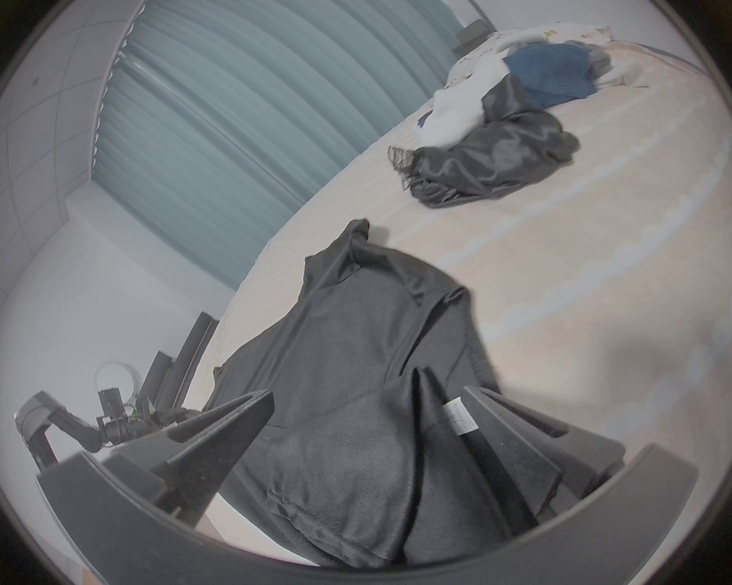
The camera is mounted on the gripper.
### Please determine whether the spot at (350, 304) is closer to the camera than the spot at (344, 232). (yes/no)
yes

### Please tell me whether the spot at (378, 343) or the spot at (256, 411) is farther from the camera.
the spot at (378, 343)

### Which would the camera see as farther away: the spot at (420, 429) or the spot at (385, 131)?
the spot at (385, 131)

### Range to the spot at (314, 312)?
27.5 cm

### What distance separates the spot at (314, 312) from the spot at (350, 304)?
7.0 cm

